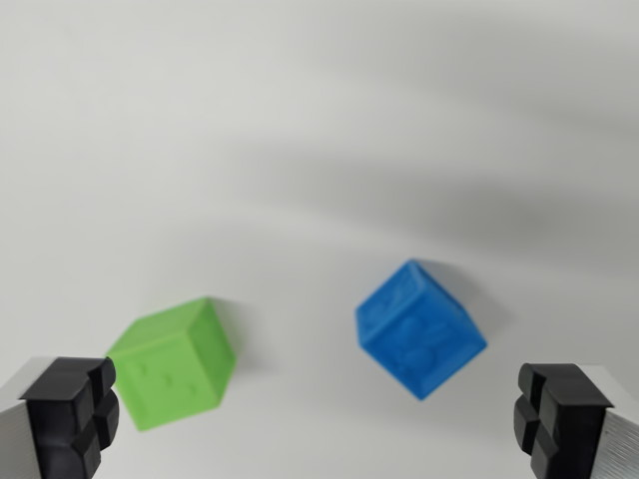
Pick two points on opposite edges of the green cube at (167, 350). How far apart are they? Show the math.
Actual size ≈ 7.0 cm
Edges: (156, 314), (189, 414)
Size in pixels = √((189 − 156)² + (414 − 314)²) = 105 px
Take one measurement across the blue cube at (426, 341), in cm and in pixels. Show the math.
Actual size ≈ 7.0 cm
Edges: (376, 291), (455, 370)
Size in pixels = √((455 − 376)² + (370 − 291)²) = 112 px
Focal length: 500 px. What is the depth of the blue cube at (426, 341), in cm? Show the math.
Distance from the camera = focal length × actual size ÷ size in pixels = 500 × 7.0 ÷ 112 = 31.2 cm
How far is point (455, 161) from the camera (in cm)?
31.9
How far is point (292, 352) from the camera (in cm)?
35.5
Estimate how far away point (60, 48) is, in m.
0.30
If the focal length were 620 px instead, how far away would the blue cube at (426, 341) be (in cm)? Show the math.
Distance from the camera = focal length × actual size ÷ size in pixels = 620 × 7.0 ÷ 112 = 38.8 cm
